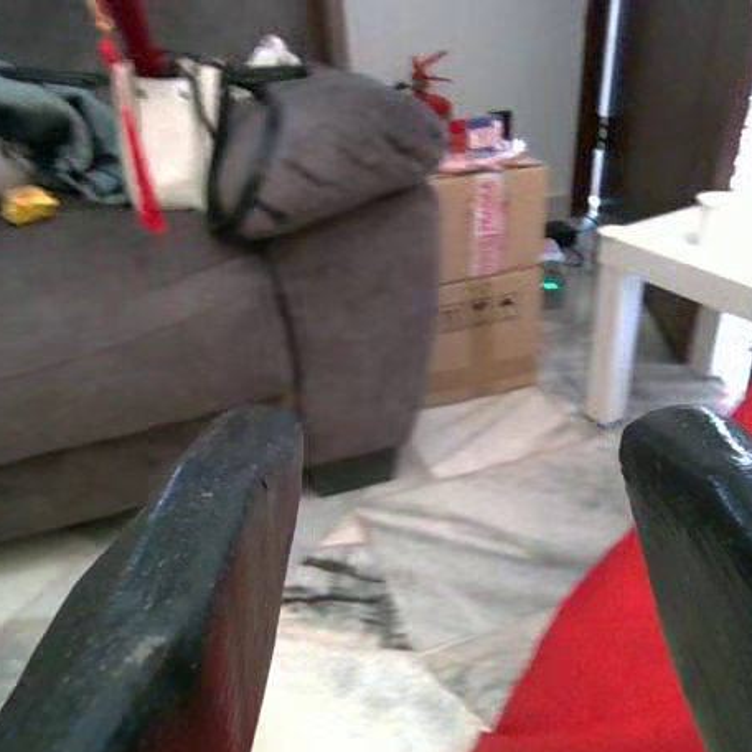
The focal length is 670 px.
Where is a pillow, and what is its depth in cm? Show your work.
Position in the image: (348, 141)
Endpoints: (213, 183), (422, 105)
Size in pixels = √((422 - 213)² + (183 - 105)²) = 223 px
Physical size ≈ 26.3 cm
Depth = focal length · physical size / size in pixels = 670 · 26.3 / 223 = 79.0 cm
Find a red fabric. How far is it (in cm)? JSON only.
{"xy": [597, 716], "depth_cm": 45.6}
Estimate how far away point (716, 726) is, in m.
0.076
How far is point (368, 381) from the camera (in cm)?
90.6
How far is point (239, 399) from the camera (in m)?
0.845
